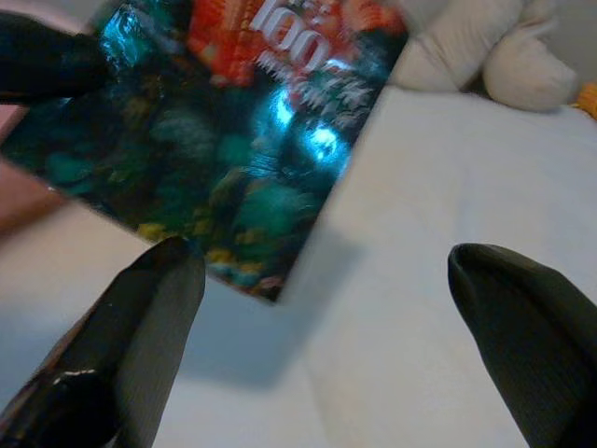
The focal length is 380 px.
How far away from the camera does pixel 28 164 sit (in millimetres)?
168

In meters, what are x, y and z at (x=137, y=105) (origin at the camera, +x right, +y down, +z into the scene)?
(-0.074, -0.055, 0.178)

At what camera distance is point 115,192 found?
173 millimetres

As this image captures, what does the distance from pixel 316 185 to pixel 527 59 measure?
2.975 feet

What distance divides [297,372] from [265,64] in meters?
0.18

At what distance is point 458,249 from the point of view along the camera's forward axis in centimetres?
10.1

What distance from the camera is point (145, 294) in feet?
0.23

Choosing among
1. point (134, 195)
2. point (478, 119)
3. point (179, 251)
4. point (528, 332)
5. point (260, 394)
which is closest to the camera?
point (528, 332)

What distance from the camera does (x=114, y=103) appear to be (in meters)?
0.17

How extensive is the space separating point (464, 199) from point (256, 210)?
372mm

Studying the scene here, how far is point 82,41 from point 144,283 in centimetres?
13.4

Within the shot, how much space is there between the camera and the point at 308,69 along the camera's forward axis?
193 millimetres

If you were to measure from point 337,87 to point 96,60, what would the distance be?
0.370ft

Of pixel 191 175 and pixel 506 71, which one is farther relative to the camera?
pixel 506 71

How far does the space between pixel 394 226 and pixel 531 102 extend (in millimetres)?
687

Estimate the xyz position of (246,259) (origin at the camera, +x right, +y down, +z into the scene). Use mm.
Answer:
(-24, 19, 189)

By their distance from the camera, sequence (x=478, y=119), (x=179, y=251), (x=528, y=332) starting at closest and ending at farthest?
(x=528, y=332), (x=179, y=251), (x=478, y=119)

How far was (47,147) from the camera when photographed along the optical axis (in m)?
0.17

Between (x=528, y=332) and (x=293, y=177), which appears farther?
(x=293, y=177)

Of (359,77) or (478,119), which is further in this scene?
(478,119)

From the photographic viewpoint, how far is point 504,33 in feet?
2.86

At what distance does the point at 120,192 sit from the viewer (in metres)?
0.17

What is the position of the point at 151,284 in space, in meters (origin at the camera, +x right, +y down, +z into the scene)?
(-0.028, 0.012, 0.073)
